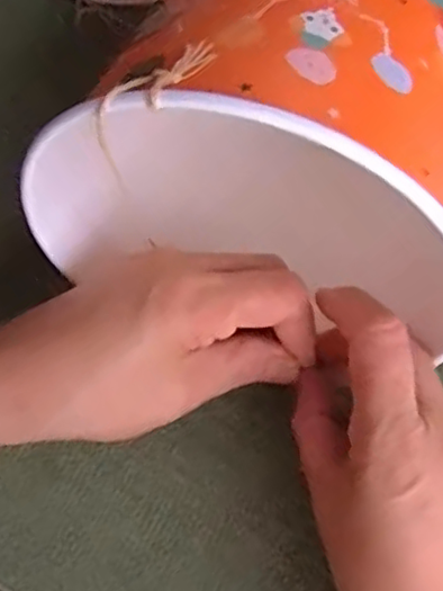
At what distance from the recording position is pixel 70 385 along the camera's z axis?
249mm

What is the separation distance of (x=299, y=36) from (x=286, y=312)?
0.344 feet

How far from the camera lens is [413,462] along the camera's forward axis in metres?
0.235

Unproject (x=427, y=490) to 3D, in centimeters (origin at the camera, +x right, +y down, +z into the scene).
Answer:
(6.6, 6.1, 23.4)

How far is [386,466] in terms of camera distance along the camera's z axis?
9.34 inches

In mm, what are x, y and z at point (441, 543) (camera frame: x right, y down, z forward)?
(70, 77, 236)

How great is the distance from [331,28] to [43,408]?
0.530ft

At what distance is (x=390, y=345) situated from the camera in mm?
244

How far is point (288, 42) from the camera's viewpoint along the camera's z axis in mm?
208

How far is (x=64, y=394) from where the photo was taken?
249mm

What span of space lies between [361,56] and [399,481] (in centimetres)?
13.6

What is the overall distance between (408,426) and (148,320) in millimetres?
94

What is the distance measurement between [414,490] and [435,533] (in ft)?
0.048

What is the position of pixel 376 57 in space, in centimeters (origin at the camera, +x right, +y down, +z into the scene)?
(4.9, -7.6, 21.5)

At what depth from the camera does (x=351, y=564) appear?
0.248 metres

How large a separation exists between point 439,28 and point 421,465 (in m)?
0.154

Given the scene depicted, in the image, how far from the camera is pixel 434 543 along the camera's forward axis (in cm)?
23.5

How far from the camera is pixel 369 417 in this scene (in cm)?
24.1
